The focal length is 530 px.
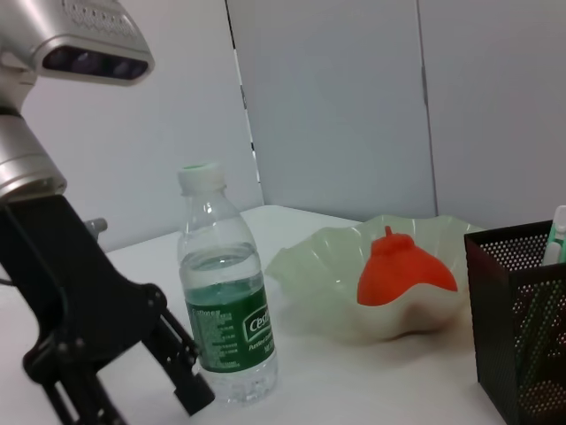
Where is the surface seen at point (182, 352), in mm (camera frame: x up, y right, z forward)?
(-89, -68, 346)

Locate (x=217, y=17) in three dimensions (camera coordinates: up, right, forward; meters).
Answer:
(0.337, -0.122, 0.924)

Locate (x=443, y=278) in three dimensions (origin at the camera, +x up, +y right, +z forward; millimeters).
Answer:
(-54, 129, 448)

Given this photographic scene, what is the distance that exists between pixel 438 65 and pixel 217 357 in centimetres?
43.3

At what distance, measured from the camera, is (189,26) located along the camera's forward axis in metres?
0.90

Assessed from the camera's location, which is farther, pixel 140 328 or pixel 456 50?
pixel 456 50

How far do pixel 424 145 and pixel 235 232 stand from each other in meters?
0.38

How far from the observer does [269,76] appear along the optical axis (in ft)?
2.95

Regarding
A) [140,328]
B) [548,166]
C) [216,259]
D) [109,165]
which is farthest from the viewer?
[109,165]

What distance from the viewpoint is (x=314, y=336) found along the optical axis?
485mm

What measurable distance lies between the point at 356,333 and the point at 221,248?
0.16m

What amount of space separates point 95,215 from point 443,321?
0.62 meters

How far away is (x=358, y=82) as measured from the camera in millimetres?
744

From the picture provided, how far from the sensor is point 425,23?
0.63 metres

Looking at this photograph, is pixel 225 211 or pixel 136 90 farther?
pixel 136 90

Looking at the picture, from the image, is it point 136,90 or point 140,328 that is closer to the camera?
point 140,328

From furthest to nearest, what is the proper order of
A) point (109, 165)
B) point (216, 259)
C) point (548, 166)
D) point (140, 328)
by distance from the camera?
point (109, 165) → point (548, 166) → point (216, 259) → point (140, 328)

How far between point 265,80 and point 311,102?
0.12 m

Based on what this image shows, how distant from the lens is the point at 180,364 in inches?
13.61

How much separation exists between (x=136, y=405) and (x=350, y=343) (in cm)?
18.1

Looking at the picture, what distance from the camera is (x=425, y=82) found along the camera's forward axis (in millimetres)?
655

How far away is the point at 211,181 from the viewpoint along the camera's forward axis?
1.214 ft

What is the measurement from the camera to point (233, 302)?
380 mm
